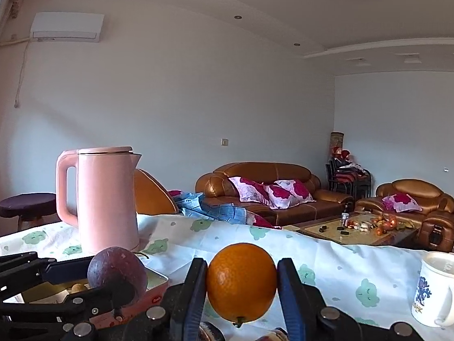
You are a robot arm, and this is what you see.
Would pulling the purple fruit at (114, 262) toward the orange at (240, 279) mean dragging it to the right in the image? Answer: yes
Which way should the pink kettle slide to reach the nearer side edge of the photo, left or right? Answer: left
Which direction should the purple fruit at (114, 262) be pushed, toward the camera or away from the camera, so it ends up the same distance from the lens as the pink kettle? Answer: away from the camera
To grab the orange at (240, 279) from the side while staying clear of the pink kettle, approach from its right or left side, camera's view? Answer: right
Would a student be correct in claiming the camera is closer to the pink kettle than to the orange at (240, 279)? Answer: no
